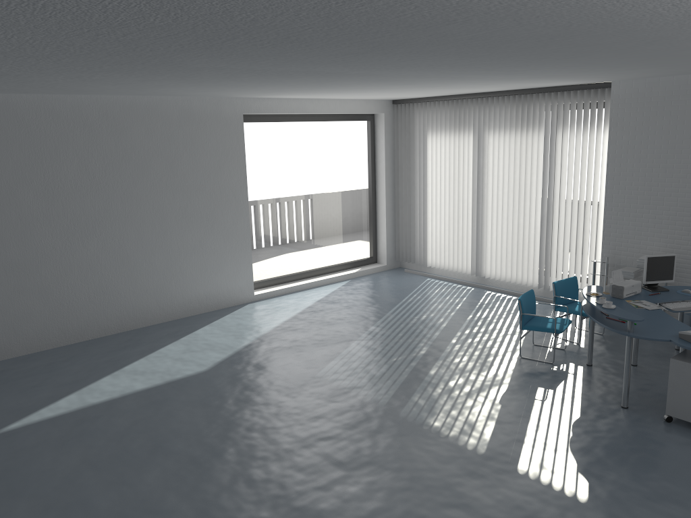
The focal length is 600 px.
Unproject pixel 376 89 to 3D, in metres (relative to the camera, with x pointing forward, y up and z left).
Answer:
(8.15, 2.31, -0.43)

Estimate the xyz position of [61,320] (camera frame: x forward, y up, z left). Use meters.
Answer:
(7.81, -0.81, 3.71)

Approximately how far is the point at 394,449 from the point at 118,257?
4975 mm

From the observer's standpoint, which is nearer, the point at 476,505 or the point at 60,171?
the point at 476,505

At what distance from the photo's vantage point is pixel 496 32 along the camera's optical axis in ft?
11.8

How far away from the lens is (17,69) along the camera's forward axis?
4.69 metres

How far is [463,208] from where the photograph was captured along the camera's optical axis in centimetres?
1024

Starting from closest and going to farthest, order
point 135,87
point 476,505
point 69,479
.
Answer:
point 476,505 → point 69,479 → point 135,87

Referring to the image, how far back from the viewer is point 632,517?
410 centimetres

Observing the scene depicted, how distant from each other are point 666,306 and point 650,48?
301 cm

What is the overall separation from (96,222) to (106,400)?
274 centimetres

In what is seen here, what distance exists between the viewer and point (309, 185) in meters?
10.5

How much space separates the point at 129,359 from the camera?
7330mm

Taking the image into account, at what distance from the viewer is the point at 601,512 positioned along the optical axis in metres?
4.17

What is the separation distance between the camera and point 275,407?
5.92m

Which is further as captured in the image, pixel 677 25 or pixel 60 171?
pixel 60 171

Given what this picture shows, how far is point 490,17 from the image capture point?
122 inches

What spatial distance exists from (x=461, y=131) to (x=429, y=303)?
9.83 feet

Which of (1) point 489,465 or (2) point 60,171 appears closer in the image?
(1) point 489,465

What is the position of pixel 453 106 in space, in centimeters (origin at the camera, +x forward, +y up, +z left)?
(1016, 259, -184)

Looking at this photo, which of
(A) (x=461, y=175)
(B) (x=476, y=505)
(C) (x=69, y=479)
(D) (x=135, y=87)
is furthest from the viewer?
(A) (x=461, y=175)

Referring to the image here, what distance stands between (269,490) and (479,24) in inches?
140

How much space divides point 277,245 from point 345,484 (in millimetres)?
6116
